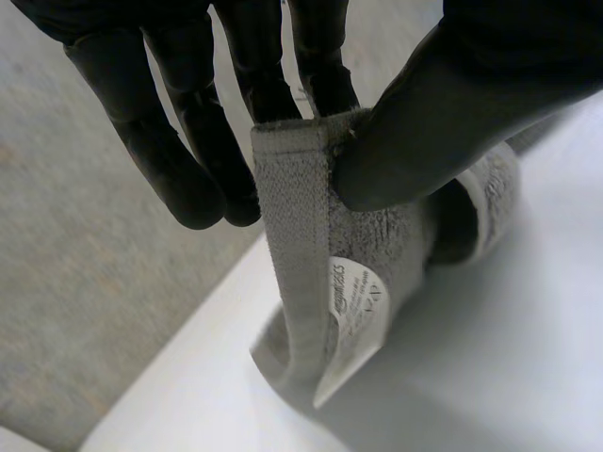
camera-nearest of the surface at (x=35, y=371) and the surface at (x=266, y=412) ... the surface at (x=266, y=412)
foreground pick, the surface at (x=262, y=257) vs the surface at (x=184, y=399) ... the surface at (x=184, y=399)
farther-by the surface at (x=242, y=112) vs the surface at (x=45, y=346) ... 14.1 cm
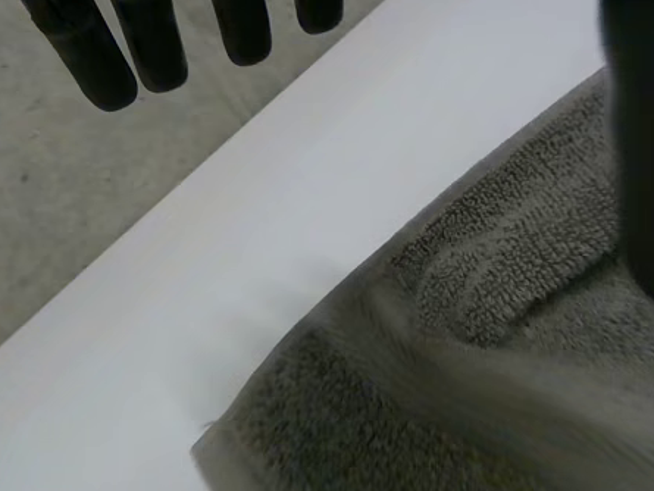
camera-nearest of the surface at (x=216, y=262) and the surface at (x=182, y=0) ... the surface at (x=216, y=262)
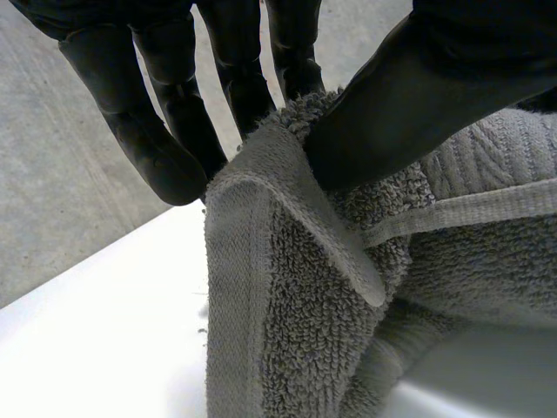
camera-nearest of the surface at (x=36, y=241) and the surface at (x=388, y=16) ... the surface at (x=36, y=241)
